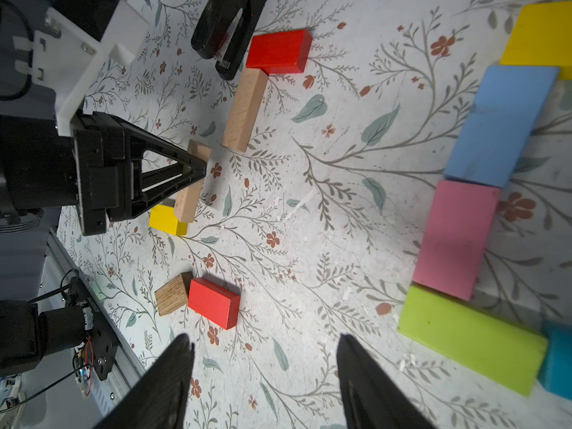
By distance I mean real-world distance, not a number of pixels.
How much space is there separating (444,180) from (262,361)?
0.657 ft

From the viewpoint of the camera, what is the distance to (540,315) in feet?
0.463

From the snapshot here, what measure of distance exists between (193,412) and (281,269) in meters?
0.192

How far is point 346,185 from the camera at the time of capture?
0.196 m

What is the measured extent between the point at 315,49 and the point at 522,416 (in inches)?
10.62

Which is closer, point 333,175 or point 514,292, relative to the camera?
point 514,292

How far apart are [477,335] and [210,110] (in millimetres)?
299

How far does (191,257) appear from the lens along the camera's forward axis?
28.1 centimetres

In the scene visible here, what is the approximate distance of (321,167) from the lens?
8.17 inches

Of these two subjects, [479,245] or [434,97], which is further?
[434,97]

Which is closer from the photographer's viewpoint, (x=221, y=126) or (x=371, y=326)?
(x=371, y=326)

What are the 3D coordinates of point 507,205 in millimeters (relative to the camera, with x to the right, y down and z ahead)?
(127, -5, 150)

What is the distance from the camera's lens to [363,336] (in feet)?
0.603

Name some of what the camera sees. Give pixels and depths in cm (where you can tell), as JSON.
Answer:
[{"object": "pink block", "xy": [458, 238], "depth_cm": 14.7}, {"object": "floral table", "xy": [304, 229], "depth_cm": 21.1}, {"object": "lime green block", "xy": [469, 342], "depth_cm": 14.3}, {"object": "blue block", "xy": [497, 126], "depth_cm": 14.2}, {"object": "yellow block", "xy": [565, 36]}]

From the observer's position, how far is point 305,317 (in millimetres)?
207

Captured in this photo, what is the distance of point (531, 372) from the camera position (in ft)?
0.428

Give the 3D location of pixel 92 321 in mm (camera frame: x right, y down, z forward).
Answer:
(-324, 166, 378)

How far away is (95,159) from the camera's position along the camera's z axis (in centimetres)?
13.7
